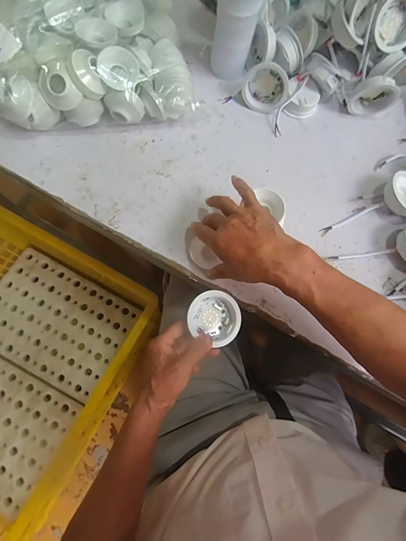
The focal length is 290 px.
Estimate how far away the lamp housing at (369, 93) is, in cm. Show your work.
Edge pixels: (347, 111), (395, 83)
Actual size ≈ 9.0 cm
Apparent size = √((395 - 347)² + (111 - 83)²) = 56 px
Distance = focal length · actual size / apparent size = 290 · 9.0 / 56 = 46.6 cm
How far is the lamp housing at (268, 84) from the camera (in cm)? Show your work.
Edge pixels: (266, 61), (266, 113)
Actual size ≈ 8.3 cm
Apparent size = 113 - 61 = 52 px
Distance = focal length · actual size / apparent size = 290 · 8.3 / 52 = 46.3 cm
